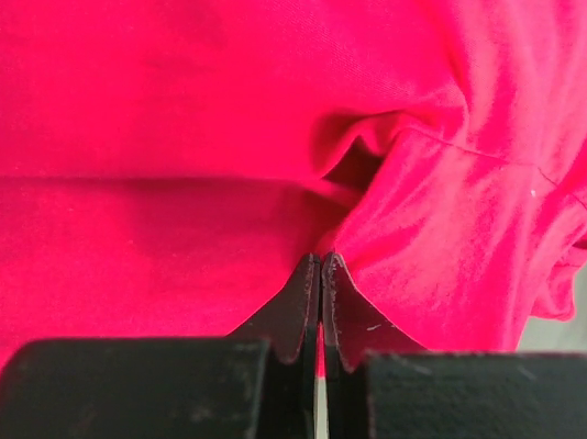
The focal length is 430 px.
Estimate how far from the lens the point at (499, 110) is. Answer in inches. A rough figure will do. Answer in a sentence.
From the lens, the point at (499, 110) is about 7 inches away.

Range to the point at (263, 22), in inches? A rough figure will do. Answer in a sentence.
The point at (263, 22) sits 5 inches from the camera.

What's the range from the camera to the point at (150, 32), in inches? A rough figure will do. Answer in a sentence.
The point at (150, 32) appears at a camera distance of 4 inches.

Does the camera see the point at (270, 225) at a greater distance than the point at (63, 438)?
yes

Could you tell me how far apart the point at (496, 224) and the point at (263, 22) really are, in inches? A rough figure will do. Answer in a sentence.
The distance from the point at (496, 224) to the point at (263, 22) is 6 inches.

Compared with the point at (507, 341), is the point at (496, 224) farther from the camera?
no

